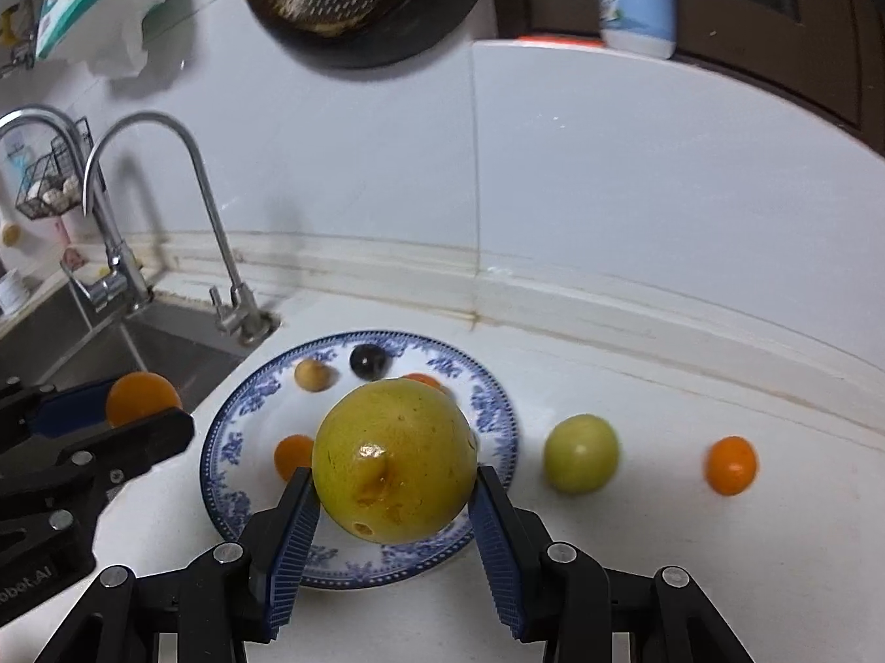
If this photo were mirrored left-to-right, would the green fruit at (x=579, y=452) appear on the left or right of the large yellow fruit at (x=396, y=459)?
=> left
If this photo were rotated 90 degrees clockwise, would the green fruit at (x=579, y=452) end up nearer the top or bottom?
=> bottom
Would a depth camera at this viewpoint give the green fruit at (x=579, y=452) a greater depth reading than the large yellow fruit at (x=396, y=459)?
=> yes
